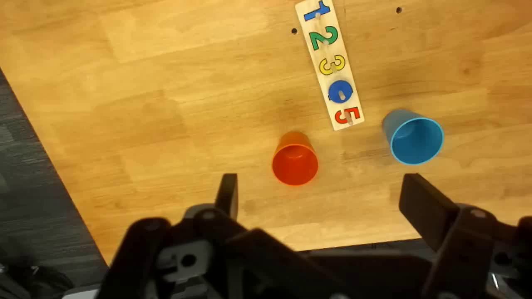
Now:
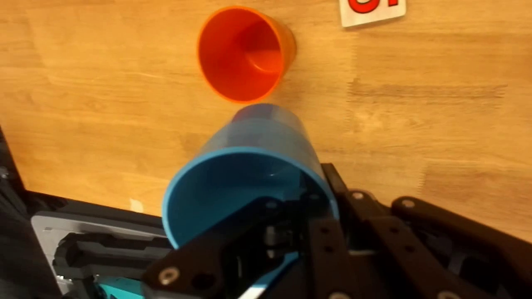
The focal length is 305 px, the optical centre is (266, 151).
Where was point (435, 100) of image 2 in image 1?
[386, 154]
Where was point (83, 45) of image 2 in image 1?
[164, 163]
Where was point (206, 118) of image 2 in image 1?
[259, 189]
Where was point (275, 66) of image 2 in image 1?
[299, 153]
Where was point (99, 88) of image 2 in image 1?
[178, 187]
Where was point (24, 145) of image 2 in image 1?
[111, 238]
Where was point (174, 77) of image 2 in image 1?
[234, 170]
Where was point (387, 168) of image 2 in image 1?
[370, 191]
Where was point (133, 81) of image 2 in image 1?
[204, 178]
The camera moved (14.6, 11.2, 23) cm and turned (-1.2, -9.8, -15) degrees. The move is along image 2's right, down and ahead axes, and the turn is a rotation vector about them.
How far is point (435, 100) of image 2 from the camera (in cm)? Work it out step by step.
Match in image 1: (386, 154)
Lens distortion: small
Without the rotation = (386, 154) rotated by (1.2, 9.8, 15) degrees = (446, 188)
Disparity in y = 188 - 100 = 88 px
Pixels from centre = 188 - 151 = 37 px
Depth = (focal length * move down - pixels from centre * move ahead) / disparity = (305 * 11.2 - 37 * 23) / 88 = (3416 - 851) / 88 = 2565 / 88 = 29.1 cm
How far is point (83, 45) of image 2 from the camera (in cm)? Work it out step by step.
Match in image 1: (164, 163)
Lens distortion: small
Without the rotation = (164, 163) rotated by (1.2, 9.8, 15) degrees = (220, 137)
Disparity in x = 220 - 83 = 137 px
Pixels from centre = 220 - 266 = -46 px
Depth = (focal length * move right - pixels from centre * move ahead) / disparity = (305 * 14.6 - (-46) * 23) / 137 = (4453 - (-1058)) / 137 = 5511 / 137 = 40.2 cm
